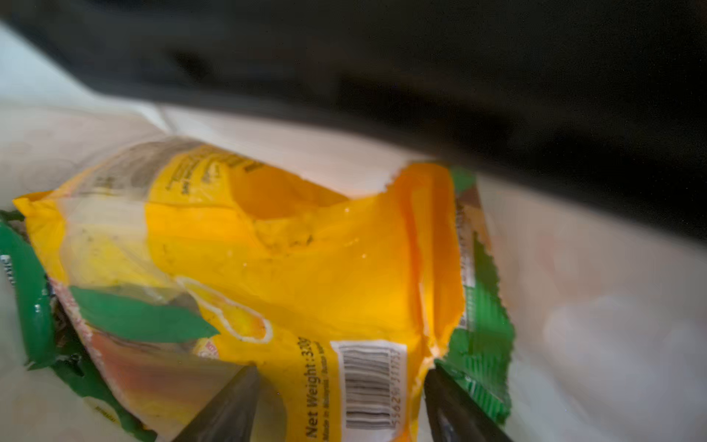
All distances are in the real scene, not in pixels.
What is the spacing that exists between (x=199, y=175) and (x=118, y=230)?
0.100 feet

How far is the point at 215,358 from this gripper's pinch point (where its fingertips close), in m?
0.047

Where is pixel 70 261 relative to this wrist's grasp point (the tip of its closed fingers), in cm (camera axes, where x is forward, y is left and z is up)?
(-1.0, 9.2, 4.3)

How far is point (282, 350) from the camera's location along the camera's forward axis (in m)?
0.083

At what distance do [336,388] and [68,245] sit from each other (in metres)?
0.100

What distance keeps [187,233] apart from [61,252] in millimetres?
50

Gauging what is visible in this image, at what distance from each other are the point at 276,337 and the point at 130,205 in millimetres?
60

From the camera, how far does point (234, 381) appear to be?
0.081m

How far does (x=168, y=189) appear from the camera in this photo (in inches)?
2.96

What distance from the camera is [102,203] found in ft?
0.257

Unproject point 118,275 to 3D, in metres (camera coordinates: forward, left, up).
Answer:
(0.083, 0.075, -0.013)

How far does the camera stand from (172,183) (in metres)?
0.076

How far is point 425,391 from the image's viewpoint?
9.0 cm

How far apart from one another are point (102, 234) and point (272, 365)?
0.067 m

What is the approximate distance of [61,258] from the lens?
3.33 inches

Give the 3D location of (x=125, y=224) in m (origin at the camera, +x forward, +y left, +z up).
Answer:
(0.076, 0.067, 0.003)

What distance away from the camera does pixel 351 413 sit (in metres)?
0.083

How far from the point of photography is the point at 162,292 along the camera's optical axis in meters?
0.083

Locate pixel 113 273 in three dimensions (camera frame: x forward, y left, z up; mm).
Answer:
(82, 76, -12)

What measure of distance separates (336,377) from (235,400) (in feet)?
0.100
